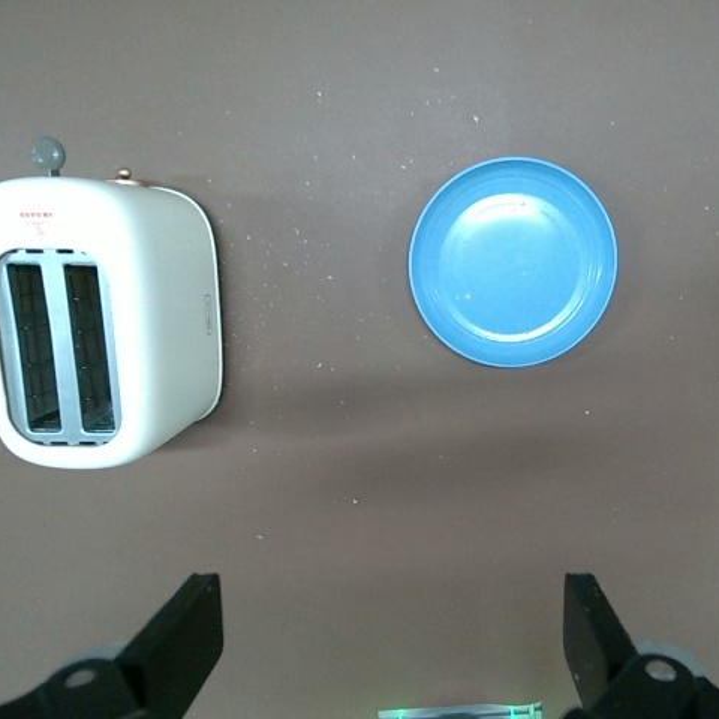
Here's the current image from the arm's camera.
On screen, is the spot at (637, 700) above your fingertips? No.
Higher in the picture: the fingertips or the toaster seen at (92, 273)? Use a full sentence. The toaster seen at (92, 273) is higher in the picture.
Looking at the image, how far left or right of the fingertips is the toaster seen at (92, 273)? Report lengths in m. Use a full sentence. The lateral offset of the toaster seen at (92, 273) from the gripper fingertips is 0.257 m to the left.
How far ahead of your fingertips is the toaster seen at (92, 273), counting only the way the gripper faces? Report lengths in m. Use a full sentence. Looking down the gripper's axis, the fingertips are behind the toaster seen at (92, 273) by 0.298 m.
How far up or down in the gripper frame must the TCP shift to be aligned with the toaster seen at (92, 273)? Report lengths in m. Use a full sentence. The up/down move of the end effector in its own frame that lines it up with the toaster seen at (92, 273) is 0.109 m up.
